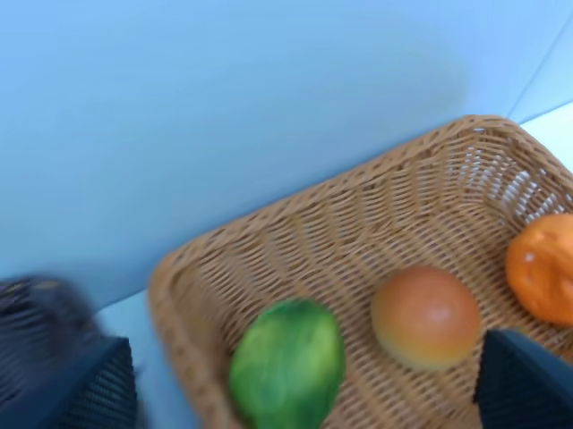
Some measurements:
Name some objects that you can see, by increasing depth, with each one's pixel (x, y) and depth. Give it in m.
1. green vegetable: [287, 369]; 0.277 m
2. orange-brown bread bun: [425, 317]; 0.317 m
3. brown wicker basket: [452, 197]; 0.420 m

